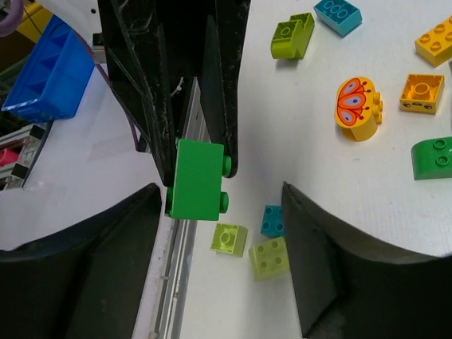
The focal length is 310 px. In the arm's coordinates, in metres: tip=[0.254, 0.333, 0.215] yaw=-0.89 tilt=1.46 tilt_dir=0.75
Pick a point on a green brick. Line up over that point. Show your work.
Green brick: pixel (440, 158)
Going straight down, the gripper lands at: (221, 190)
Offset right in the image ≈ 0.113 m
Offset up in the image ≈ 0.078 m
Image right, in the arm's axes = (cos(yaw), sin(yaw)) = (cos(-0.89), sin(-0.89)) = (0.629, -0.777)
Image up, in the arm's axes = (-sin(yaw), cos(yaw)) = (0.777, 0.629)
Move = offset right × image right + offset up × image up = 0.113 × (0.629, -0.777) + 0.078 × (0.777, 0.629) = (0.132, -0.039) m
Goal = tip + move = (0.254, 0.333) + (0.132, -0.039) = (0.386, 0.294) m
Distance to move = √(0.132² + (-0.039)²) = 0.138 m
Lined up before moving (within 0.02 m)? 0.138 ≥ 0.02, so no
